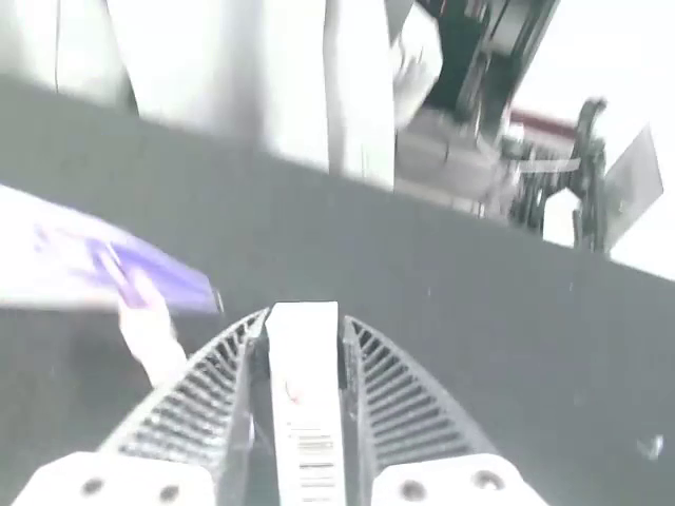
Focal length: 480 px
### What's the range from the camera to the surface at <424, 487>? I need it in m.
About 0.076 m.

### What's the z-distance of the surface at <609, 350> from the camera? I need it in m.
Its depth is about 0.380 m.

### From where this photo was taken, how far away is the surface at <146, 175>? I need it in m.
Roughly 0.448 m from the viewpoint.

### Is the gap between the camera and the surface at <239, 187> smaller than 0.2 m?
no

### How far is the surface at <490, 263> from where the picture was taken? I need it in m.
Looks like 0.420 m.

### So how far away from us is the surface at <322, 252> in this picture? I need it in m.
The depth is 0.414 m.

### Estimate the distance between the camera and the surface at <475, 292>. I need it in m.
That's 0.402 m.

